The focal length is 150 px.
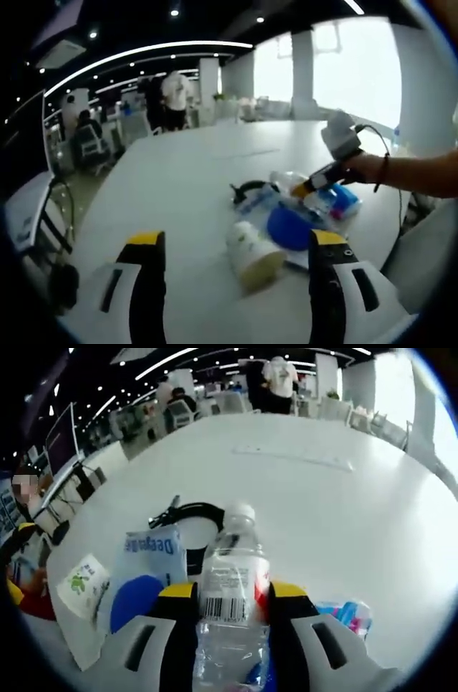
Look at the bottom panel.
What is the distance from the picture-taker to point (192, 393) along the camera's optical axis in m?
2.43

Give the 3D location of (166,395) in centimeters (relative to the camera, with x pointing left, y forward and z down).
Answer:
(132.0, 210.3, -243.7)

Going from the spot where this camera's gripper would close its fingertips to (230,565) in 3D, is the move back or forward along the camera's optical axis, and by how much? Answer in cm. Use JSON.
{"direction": "back", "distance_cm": 3.3}

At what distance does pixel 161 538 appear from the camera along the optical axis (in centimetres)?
14.3

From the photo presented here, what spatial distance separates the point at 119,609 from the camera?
0.11 metres

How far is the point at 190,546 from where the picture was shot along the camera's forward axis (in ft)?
0.59

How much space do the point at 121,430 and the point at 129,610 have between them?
531.6 centimetres

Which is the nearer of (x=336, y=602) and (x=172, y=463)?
(x=336, y=602)

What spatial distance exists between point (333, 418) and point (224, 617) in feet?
7.03

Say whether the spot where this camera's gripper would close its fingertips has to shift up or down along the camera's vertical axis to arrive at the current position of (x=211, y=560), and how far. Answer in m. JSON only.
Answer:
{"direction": "up", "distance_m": 0.026}

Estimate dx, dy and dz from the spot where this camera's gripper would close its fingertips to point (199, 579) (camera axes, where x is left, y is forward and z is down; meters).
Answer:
(0.046, 0.021, 0.011)

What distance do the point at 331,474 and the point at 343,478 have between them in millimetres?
28

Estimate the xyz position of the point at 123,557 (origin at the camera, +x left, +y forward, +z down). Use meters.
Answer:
(0.143, 0.158, 0.053)

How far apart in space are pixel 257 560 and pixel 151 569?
116 mm

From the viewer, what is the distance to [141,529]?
21.2cm

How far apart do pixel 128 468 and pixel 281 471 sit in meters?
0.50

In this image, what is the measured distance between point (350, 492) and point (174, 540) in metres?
0.28

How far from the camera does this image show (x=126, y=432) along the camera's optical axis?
3.35 metres

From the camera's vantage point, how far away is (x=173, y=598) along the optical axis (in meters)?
0.08

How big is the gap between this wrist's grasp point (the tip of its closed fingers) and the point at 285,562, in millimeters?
51

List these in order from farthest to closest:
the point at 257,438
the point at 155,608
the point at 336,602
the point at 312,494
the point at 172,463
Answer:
the point at 257,438, the point at 172,463, the point at 312,494, the point at 336,602, the point at 155,608

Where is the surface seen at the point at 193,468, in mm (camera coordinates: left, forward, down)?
(86, 318, -107)

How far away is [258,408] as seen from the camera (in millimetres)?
1985

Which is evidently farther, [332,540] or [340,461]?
[340,461]

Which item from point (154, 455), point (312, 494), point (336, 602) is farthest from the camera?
point (154, 455)

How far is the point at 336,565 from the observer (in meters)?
0.13

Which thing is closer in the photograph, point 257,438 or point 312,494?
point 312,494
